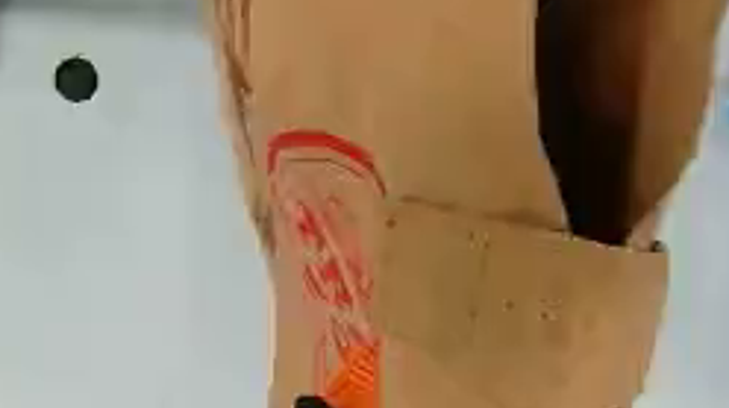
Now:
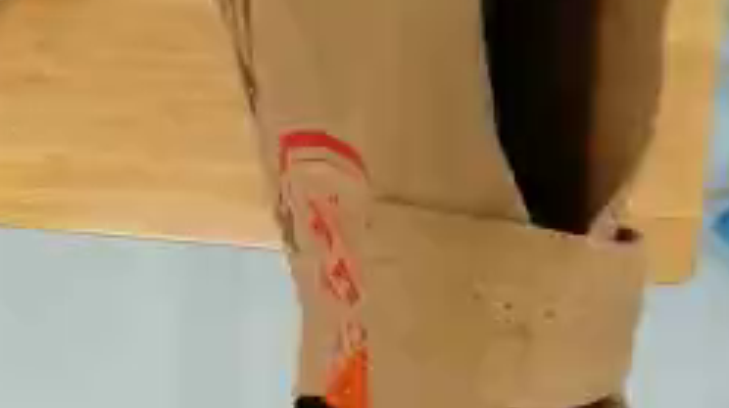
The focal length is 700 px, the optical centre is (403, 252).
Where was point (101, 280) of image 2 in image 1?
[111, 156]
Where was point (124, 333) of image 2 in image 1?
[134, 210]
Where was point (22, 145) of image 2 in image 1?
out of view
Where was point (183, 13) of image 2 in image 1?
out of view
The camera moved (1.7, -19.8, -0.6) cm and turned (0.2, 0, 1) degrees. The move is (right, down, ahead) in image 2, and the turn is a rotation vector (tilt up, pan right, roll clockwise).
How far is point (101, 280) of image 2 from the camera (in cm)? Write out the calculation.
Match in image 1: (111, 156)
Lens distortion: small
With the camera's turn undone = (111, 156) rotated by (-0.2, 0, -1) degrees = (110, 164)
Shift in y = 164 − 280 = -116 px
Pixels from centre = 164 − 252 = -88 px
Depth = (focal length × move down − pixels from centre × move ahead) ÷ shift = (700 × (-19.8) − (-88) × (-0.6)) ÷ (-116) = (-13860 − 52.8) ÷ (-116) = -13912.8 ÷ (-116) = 119.9 cm
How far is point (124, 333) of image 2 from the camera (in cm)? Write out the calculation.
Match in image 1: (134, 210)
Lens distortion: small
With the camera's turn undone = (134, 210) rotated by (-0.2, 0, -1) degrees = (133, 217)
Shift in y = 217 − 333 = -116 px
Pixels from centre = 217 − 252 = -35 px
Depth = (focal length × move down − pixels from centre × move ahead) ÷ shift = (700 × (-19.8) − (-35) × (-0.6)) ÷ (-116) = (-13860 − 21) ÷ (-116) = -13881 ÷ (-116) = 119.7 cm
